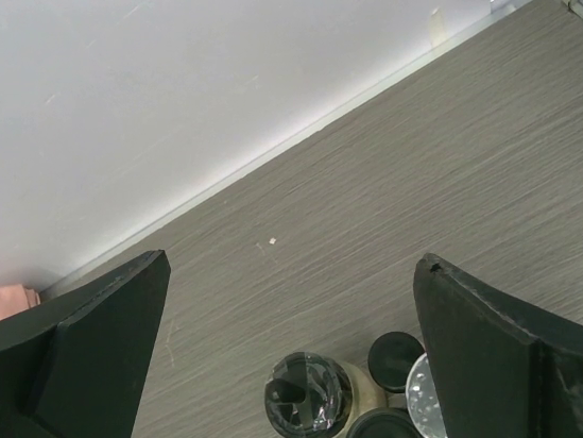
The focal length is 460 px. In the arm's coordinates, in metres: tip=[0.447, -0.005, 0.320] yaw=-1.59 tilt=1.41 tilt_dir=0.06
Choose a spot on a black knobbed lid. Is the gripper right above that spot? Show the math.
Black knobbed lid: pixel (309, 385)
Where the gripper would land: (457, 387)
Error right in the image: about -0.083 m
Error up in the image: about -0.007 m
Image right, in the arm's axes = (cos(yaw), sin(yaw)) = (cos(-1.59), sin(-1.59)) = (-0.019, -1.000)
Image up, in the arm's axes = (-sin(yaw), cos(yaw)) = (1.000, -0.019)
Move = error right * image right + error up * image up = -0.083 * (-0.019, -1.000) + (-0.007) * (1.000, -0.019) = (-0.005, 0.083) m
Target = tip + move = (0.447, -0.005) + (-0.005, 0.083) = (0.442, 0.078) m
Distance to move = sqrt((-0.005)^2 + 0.083^2) = 0.083 m
Lined up (within 0.02 m)? 0.083 >= 0.02, so no
